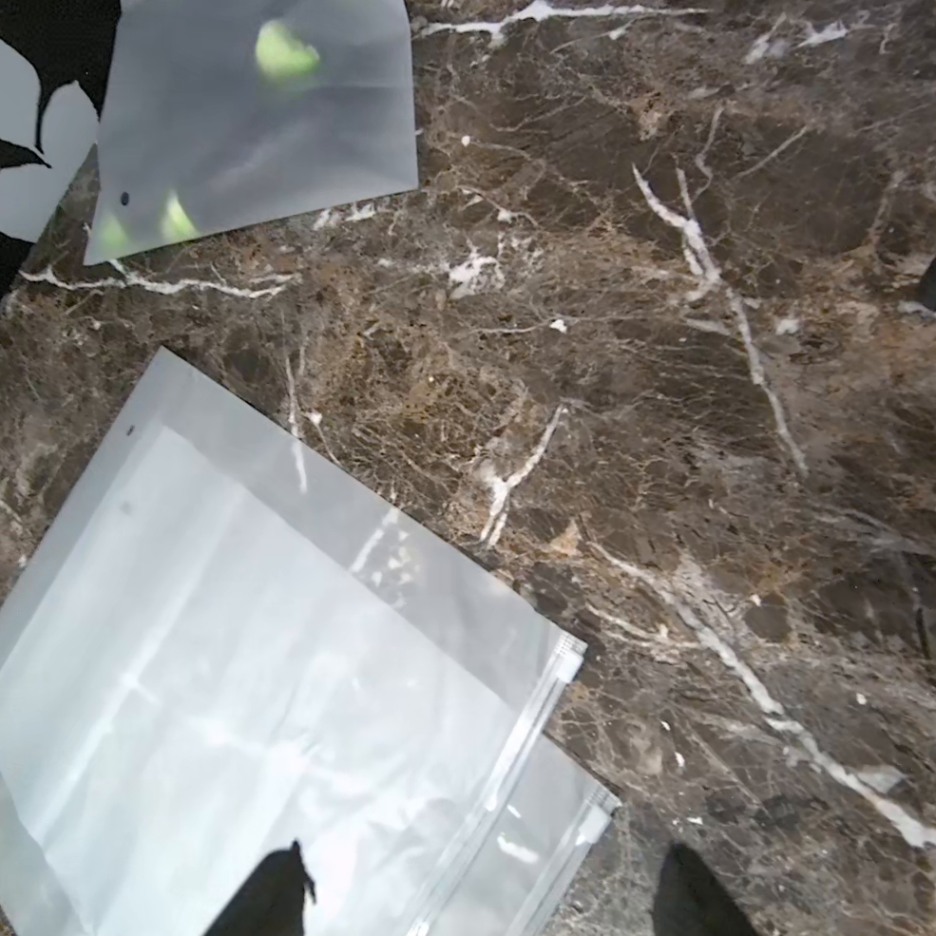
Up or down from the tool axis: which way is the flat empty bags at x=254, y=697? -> down
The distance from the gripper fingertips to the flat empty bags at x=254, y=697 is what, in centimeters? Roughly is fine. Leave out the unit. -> 25
